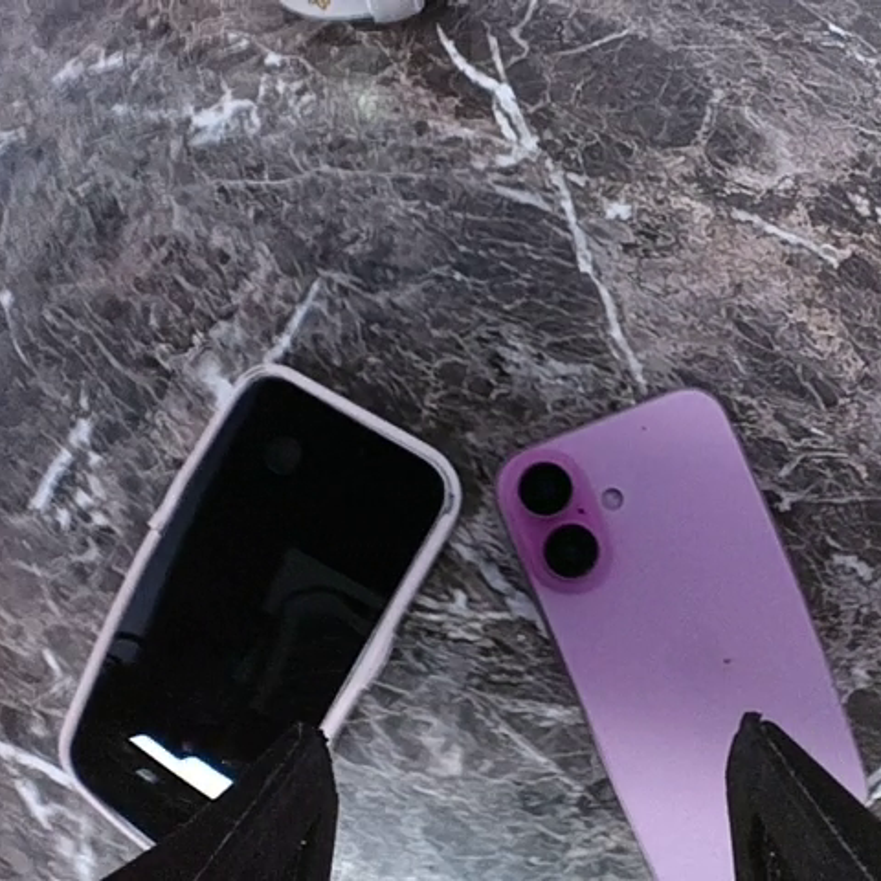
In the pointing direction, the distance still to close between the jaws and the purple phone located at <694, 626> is 6 cm.
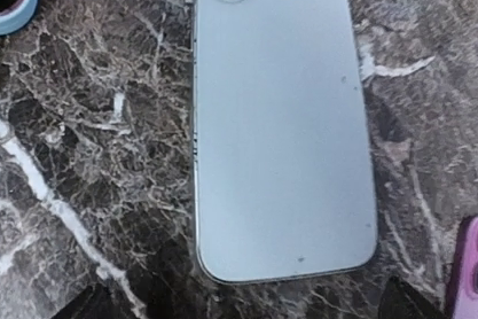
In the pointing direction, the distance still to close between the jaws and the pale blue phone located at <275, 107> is 7 cm.
